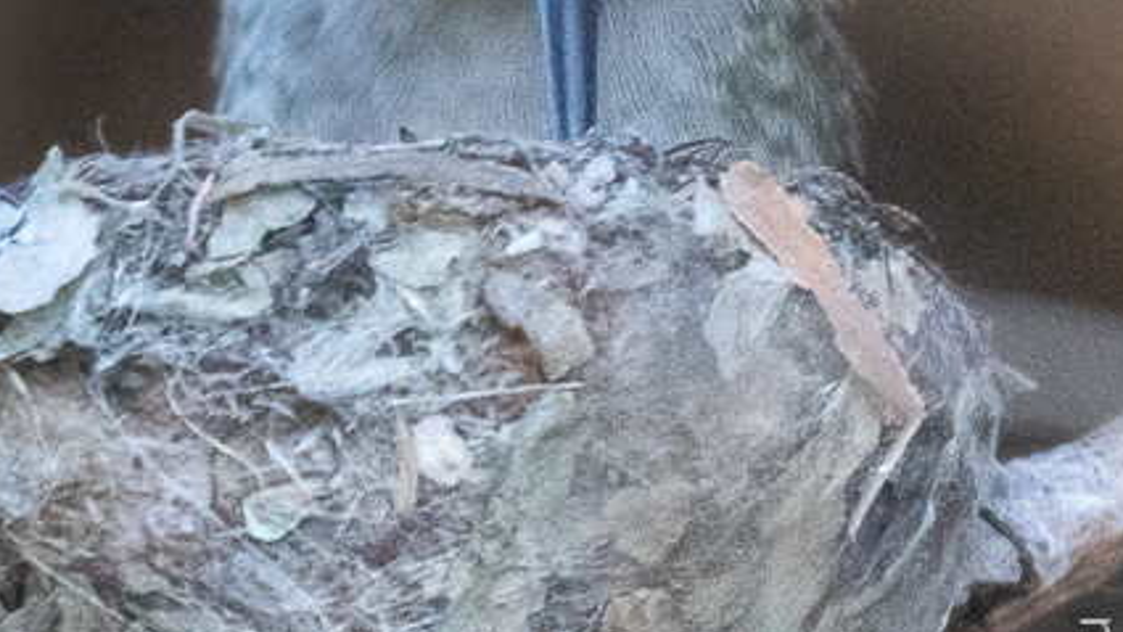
true distance the spot at pixel [165, 167] to the dry leaf fragment at [833, 302] (millimeters) = 28
the dry leaf fragment at [833, 302] z-depth (millimeters) = 88
the spot at pixel [165, 167] distance from lens (millimeters) = 92
true distance the spot at pixel [624, 360] to the spot at pixel [931, 48] (millimeters) = 19
depth of the spot at pixel [1050, 247] (millimeters) = 93
the spot at pixel [624, 360] z-depth (millimeters) = 87
